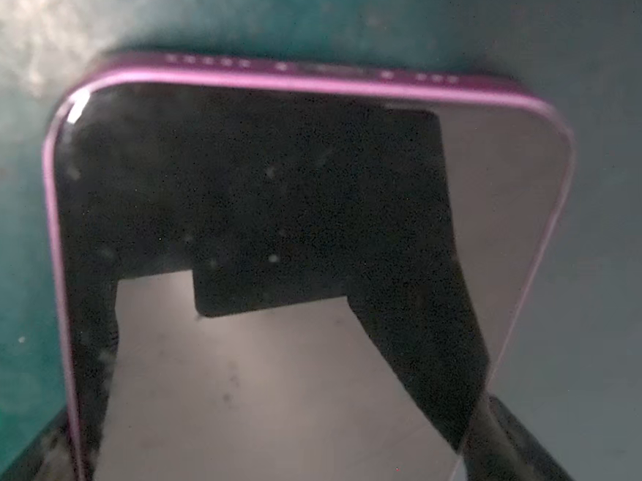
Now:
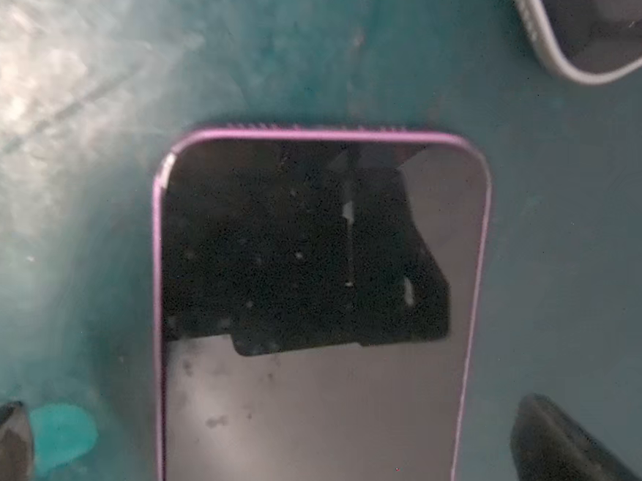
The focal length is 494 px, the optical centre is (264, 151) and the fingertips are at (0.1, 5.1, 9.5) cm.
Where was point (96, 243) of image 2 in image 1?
out of view
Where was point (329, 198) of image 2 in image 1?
[324, 180]
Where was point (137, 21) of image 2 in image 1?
out of view
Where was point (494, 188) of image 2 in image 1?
[577, 169]
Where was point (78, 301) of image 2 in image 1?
out of view
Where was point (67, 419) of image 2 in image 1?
out of view
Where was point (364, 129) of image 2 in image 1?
[391, 77]
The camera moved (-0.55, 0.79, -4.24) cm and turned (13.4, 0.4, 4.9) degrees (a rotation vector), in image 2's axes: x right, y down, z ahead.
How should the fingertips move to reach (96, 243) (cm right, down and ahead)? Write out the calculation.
Match in image 1: out of view, so can't triangulate
Depth ≈ 11.2 cm
Right of the camera ≈ -3.8 cm
Down from the camera ≈ 1.9 cm
Offset = (right, down, depth) - fingertips = (-3.8, 1.9, 11.2) - (0.1, 5.1, 9.5) = (-3.9, -3.2, 1.7) cm
Between the fingers? no
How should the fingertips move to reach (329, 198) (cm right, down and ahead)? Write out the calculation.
Match in image 1: (324, 180)
Lens distortion: small
Corrected for the turn = (324, 180) rotated by (-13.4, -0.4, -4.9) degrees = (330, 294)
Shift in y = 294 - 198 = 96 px
Pixels from centre = 294 - 151 = 143 px
Depth = (focal length · move down - pixels from centre · move ahead) / shift = (494 · 0.79 - 143 · (-4.24)) / 96 = (390.26 - (-606.32)) / 96 = 996.58 / 96 = 10.4 cm
Right of the camera = (x - centre x) · depth / focal length = (329 - 264) · 10.4 / 494 = 1.4 cm
Down from the camera = (y - centre y) · depth / focal length = (198 - 151) · 10.4 / 494 = 1.0 cm
Offset = (right, down, depth) - fingertips = (1.4, 1.0, 10.4) - (0.1, 5.1, 9.5) = (1.3, -4.1, 0.9) cm
Between the fingers? no
